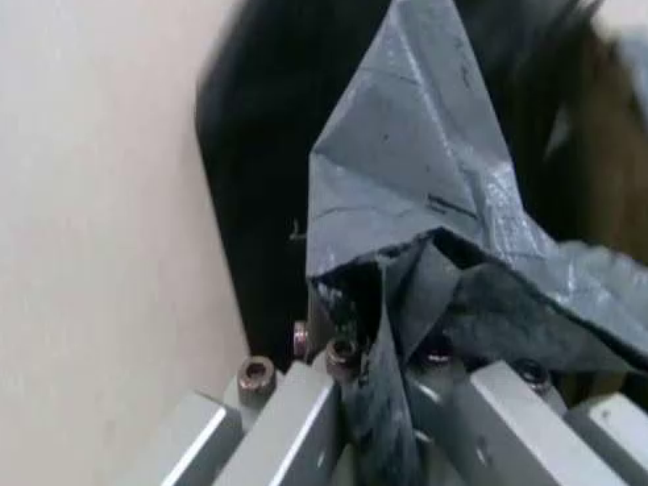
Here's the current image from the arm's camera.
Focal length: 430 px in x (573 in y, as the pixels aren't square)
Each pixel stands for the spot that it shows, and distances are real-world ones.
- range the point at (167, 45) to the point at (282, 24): 68 mm
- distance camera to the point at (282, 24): 244 mm
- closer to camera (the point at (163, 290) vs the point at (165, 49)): the point at (165, 49)
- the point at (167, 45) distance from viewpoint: 248 mm
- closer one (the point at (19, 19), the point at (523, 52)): the point at (19, 19)
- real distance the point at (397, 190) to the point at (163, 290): 226 mm
